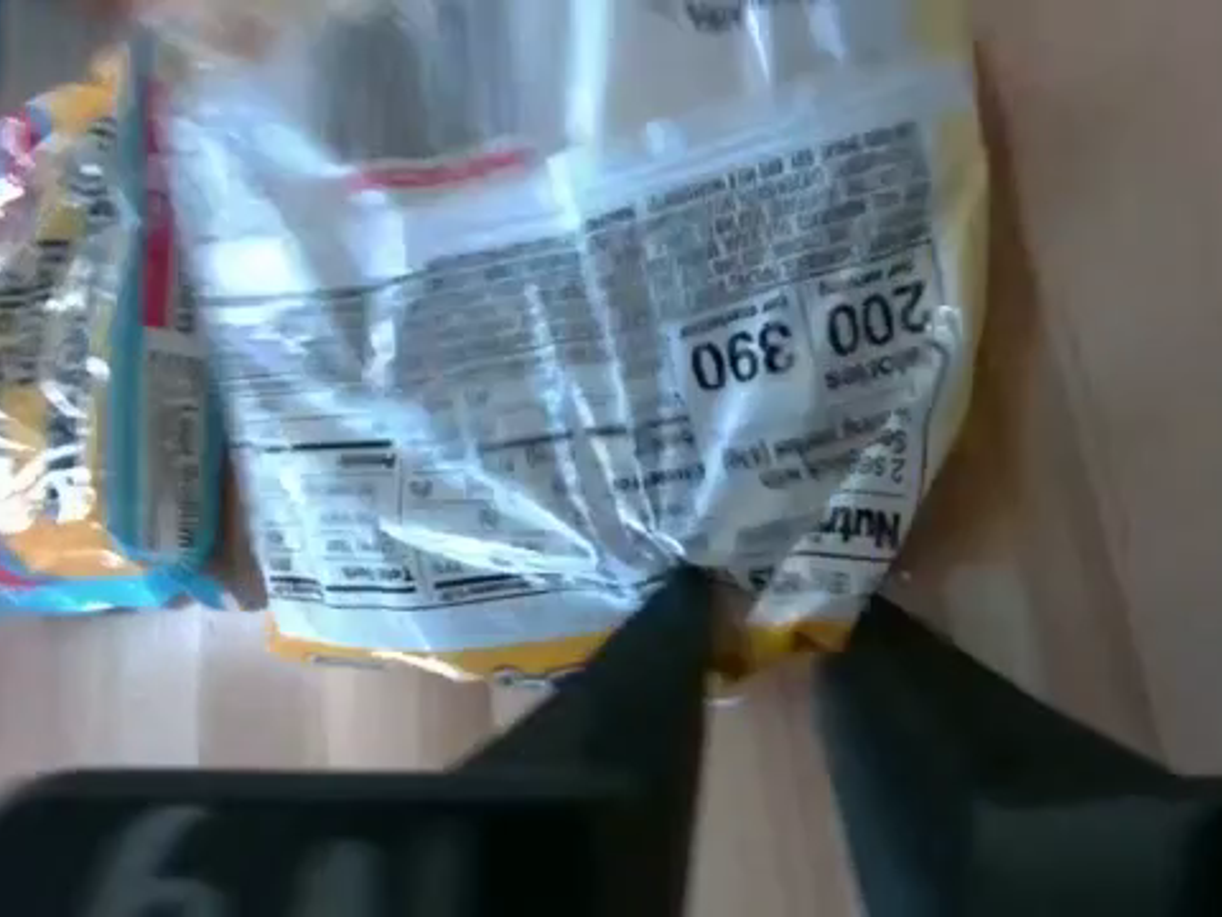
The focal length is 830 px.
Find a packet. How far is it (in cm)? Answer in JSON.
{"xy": [44, 475], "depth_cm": 17.1}
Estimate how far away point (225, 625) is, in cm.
17.5
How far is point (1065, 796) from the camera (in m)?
0.050
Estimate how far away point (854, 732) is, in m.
0.085
